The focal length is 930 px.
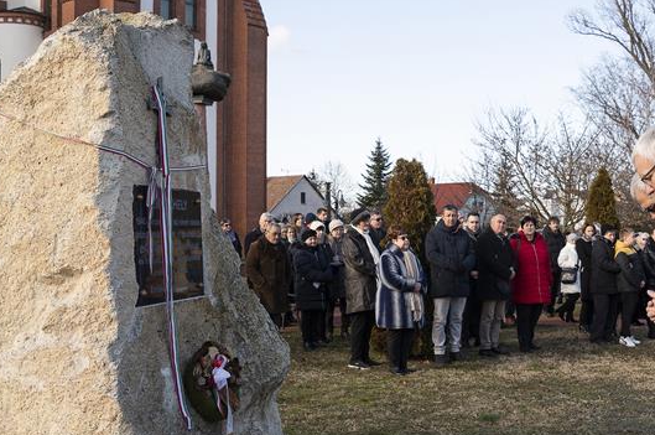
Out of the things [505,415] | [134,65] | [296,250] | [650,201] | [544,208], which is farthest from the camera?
[544,208]

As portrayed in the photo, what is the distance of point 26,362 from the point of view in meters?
4.27

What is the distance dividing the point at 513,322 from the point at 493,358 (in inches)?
173

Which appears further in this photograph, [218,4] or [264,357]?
[218,4]

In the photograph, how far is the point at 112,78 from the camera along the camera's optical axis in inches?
174

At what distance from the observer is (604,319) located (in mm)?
13117

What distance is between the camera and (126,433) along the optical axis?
4.06 m

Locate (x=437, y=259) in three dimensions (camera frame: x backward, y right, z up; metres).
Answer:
(-10.99, 1.31, -0.50)

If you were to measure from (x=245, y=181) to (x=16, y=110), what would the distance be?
30762 millimetres

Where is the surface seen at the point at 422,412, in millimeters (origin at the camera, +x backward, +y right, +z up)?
(-8195, 850, -1732)

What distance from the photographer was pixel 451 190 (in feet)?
215

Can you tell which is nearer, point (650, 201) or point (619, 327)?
point (650, 201)

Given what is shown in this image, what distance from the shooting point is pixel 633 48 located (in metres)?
34.9

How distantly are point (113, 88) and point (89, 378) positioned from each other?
1.33m

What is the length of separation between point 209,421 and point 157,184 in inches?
47.4

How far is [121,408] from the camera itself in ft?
13.3

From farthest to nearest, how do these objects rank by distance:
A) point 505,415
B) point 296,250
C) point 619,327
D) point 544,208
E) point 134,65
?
point 544,208
point 619,327
point 296,250
point 505,415
point 134,65

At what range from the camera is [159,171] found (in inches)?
184

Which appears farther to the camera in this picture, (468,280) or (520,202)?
(520,202)

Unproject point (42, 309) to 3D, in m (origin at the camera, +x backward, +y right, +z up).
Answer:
(-4.31, -1.29, -0.42)

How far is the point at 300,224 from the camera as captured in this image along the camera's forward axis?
16.1 metres

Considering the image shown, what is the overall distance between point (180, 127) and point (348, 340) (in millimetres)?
8999

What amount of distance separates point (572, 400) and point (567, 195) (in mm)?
19951
